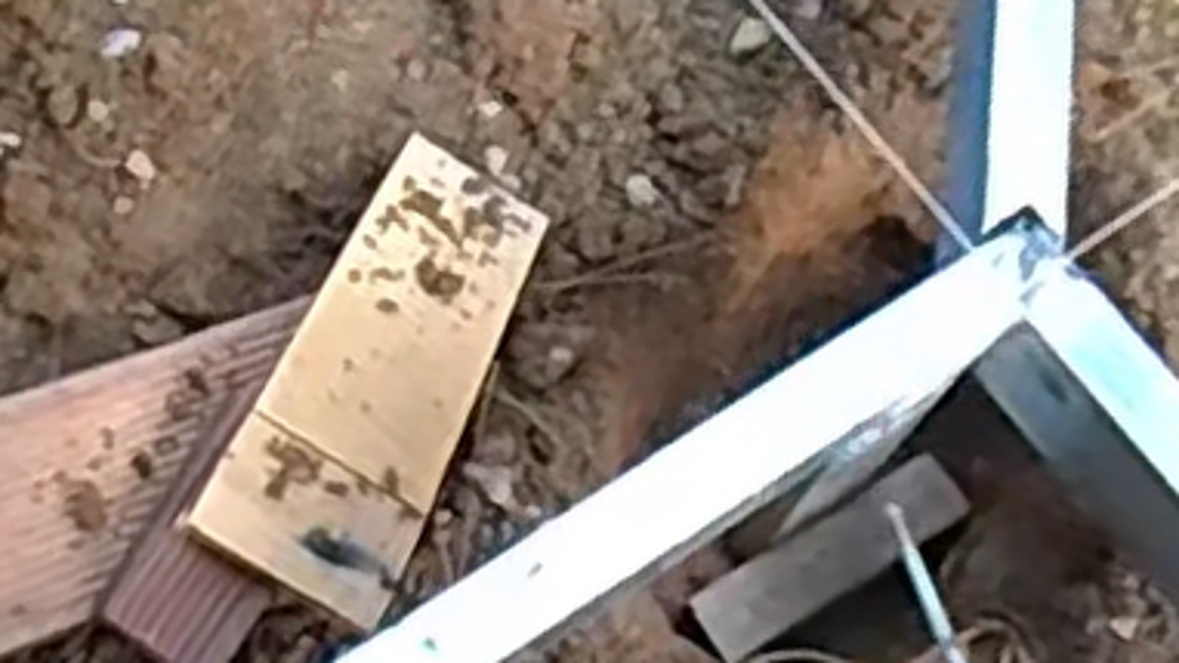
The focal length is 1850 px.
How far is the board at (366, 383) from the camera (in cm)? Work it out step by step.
Endpoints: (503, 185), (270, 580)
Real span: about 17.3 cm
Span in pixels = sqrt((503 - 270)^2 + (580 - 185)^2) = 459 px
Distance from the camera = focal length * real span / span in pixels = 1850 * 17.3 / 459 = 69.7 cm
